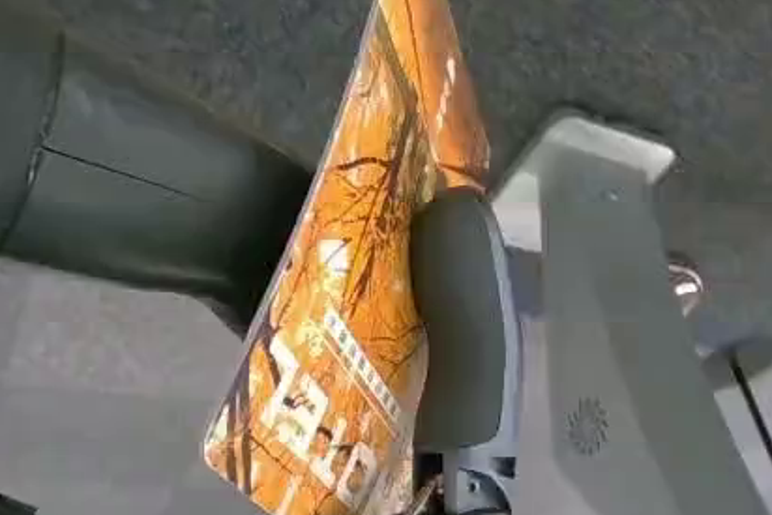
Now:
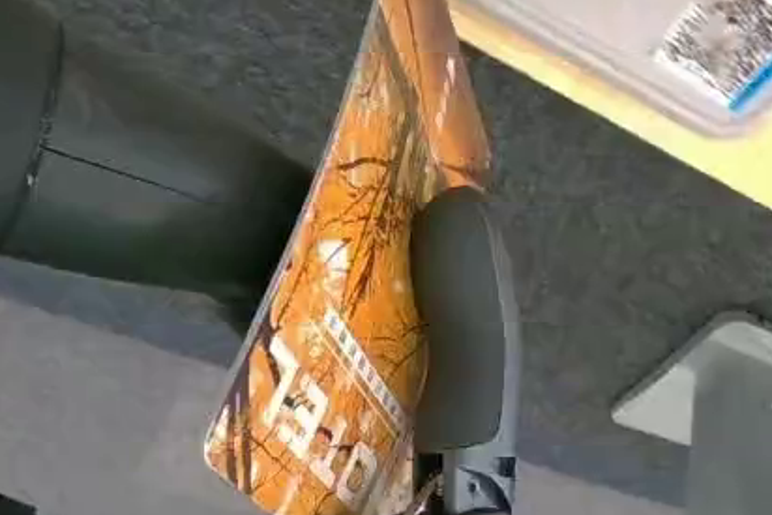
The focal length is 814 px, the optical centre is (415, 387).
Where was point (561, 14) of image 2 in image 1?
out of view
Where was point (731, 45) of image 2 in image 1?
out of view
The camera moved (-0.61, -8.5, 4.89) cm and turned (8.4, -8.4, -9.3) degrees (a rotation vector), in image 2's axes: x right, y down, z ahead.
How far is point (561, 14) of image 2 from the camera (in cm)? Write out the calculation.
Same point in image 1: out of view, so can't triangulate
Depth by eye ≈ 15.8 cm
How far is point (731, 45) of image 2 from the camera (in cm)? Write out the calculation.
Same point in image 1: out of view, so can't triangulate
Depth by eye ≈ 16.1 cm
